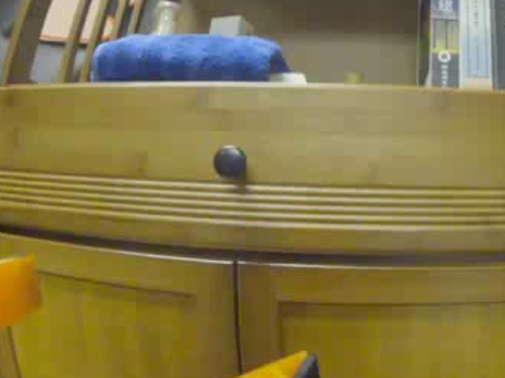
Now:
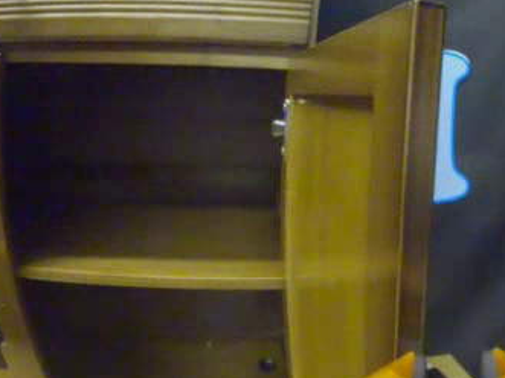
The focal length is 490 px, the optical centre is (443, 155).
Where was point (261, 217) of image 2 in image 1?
out of view
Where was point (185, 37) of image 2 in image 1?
[459, 250]
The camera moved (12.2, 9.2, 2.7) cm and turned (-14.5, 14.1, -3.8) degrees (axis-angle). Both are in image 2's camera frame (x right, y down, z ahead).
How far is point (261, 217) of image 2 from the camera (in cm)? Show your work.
Same point in image 1: out of view, so can't triangulate
Depth: about 59.1 cm
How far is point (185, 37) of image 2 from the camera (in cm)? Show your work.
Same point in image 1: (459, 250)
Lens distortion: too large to triangulate
Depth: about 34.2 cm
